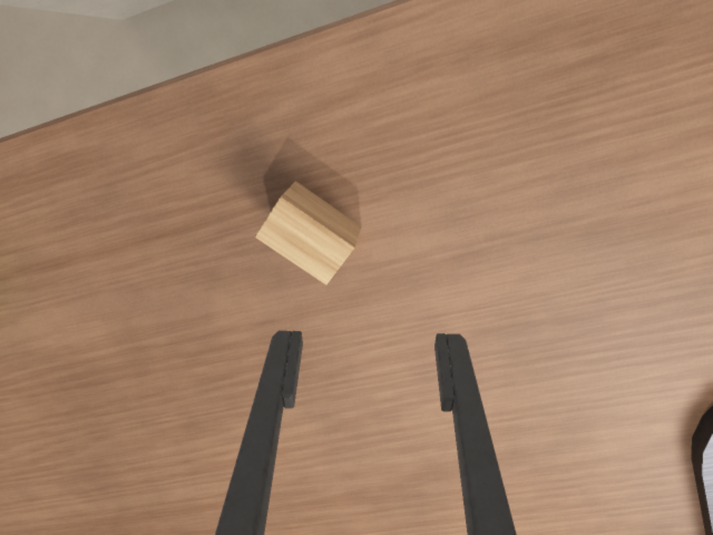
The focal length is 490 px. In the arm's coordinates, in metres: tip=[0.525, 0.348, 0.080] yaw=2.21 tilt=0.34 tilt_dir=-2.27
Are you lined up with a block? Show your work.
Block: at (310, 232)
Going straight down, the gripper lands at: (392, 199)
Error right in the picture: about -0.031 m
Error up in the picture: about -0.007 m
Picture right, in the arm's axes = (cos(yaw), sin(yaw)) = (cos(2.21), sin(2.21)) = (-0.597, 0.803)
Picture up, in the arm's axes = (-sin(yaw), cos(yaw)) = (-0.803, -0.597)
Move = error right * picture right + error up * picture up = -0.031 * (-0.597, 0.803) + (-0.007) * (-0.803, -0.597) = (0.024, -0.021) m
Goal = tip + move = (0.525, 0.348) + (0.024, -0.021) = (0.549, 0.327) m
Length of the move = sqrt(0.024^2 + (-0.021)^2) = 0.032 m
Lined up (within 0.02 m)? 0.032 >= 0.02, so no
